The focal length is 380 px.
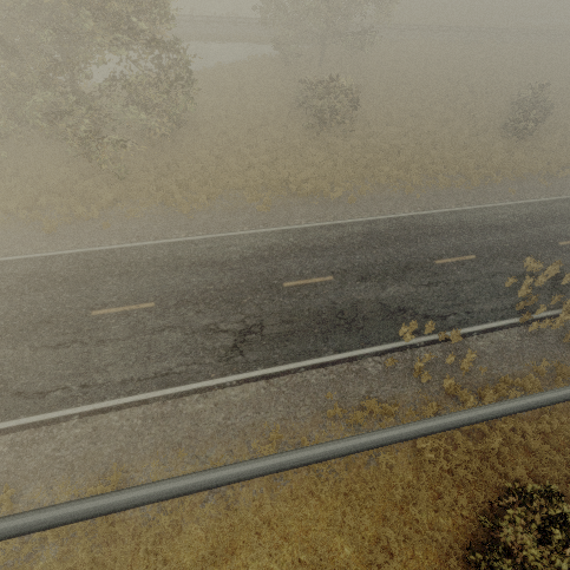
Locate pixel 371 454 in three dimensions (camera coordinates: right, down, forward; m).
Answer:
(2.81, 5.42, 12.43)

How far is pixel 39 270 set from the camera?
16.1m

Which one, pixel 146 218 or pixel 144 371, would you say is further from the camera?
pixel 146 218

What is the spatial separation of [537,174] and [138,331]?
25.5m

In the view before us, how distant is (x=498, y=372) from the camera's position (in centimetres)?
1437

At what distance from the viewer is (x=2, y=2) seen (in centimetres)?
1604

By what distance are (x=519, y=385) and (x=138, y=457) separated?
1342cm

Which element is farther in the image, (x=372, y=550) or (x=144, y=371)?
(x=144, y=371)

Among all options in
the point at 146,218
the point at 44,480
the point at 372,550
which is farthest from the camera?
the point at 146,218

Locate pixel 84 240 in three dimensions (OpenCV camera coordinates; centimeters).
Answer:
(-902, -210, 1762)

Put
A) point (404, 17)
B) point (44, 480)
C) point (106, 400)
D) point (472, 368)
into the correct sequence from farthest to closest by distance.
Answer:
1. point (404, 17)
2. point (472, 368)
3. point (106, 400)
4. point (44, 480)

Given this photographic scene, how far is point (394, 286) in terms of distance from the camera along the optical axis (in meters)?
16.4

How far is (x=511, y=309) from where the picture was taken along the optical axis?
52.6ft

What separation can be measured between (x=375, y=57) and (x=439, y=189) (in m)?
21.2

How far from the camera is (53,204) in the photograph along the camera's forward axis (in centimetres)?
1914

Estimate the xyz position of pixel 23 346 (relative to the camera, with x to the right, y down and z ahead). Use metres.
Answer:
(-9.04, 2.06, 13.95)

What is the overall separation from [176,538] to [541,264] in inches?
703

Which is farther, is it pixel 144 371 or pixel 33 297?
pixel 33 297
